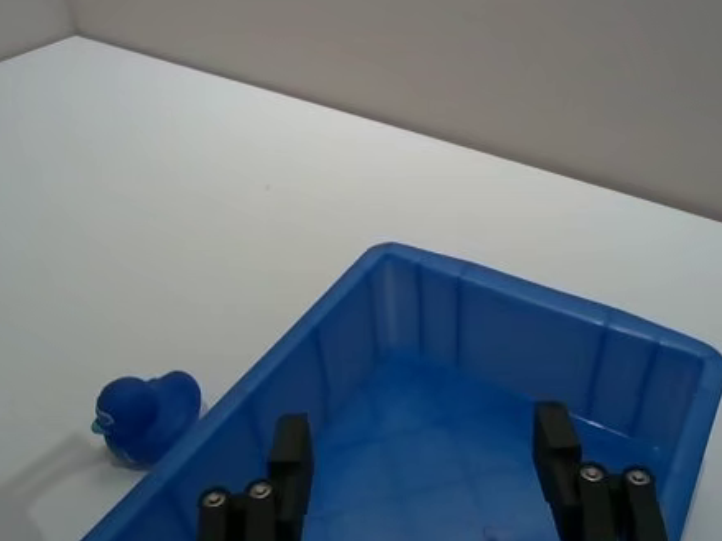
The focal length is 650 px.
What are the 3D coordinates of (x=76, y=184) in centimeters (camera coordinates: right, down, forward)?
(-23.4, -7.1, 54.7)

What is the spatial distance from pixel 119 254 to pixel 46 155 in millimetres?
185

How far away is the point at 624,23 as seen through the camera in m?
0.42

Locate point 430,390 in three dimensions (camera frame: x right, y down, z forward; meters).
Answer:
(0.037, 0.064, 0.347)

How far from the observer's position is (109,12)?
0.78 meters

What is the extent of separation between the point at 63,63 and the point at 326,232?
0.47 m

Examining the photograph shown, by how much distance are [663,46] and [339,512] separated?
35.3cm

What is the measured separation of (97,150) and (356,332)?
372mm

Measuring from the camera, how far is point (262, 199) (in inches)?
20.06

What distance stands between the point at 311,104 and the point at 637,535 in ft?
1.82

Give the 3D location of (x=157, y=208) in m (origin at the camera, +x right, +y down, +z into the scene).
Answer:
(-0.157, -0.049, 0.512)

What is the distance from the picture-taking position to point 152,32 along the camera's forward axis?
745 mm

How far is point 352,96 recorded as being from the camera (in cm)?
61.0

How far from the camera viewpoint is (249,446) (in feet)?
0.92

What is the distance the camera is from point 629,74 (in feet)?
1.44

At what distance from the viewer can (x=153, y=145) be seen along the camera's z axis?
1.934 ft

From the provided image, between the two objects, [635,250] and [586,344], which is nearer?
[586,344]

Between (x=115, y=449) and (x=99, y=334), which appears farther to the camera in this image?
(x=99, y=334)

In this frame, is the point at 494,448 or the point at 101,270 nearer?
the point at 494,448

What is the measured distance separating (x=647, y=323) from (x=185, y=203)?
360mm

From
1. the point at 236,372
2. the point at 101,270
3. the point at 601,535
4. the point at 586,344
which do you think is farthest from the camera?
the point at 101,270

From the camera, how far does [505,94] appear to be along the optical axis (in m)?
0.51

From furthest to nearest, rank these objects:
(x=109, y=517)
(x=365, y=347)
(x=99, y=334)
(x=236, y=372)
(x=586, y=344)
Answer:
(x=99, y=334) > (x=236, y=372) > (x=365, y=347) > (x=586, y=344) > (x=109, y=517)
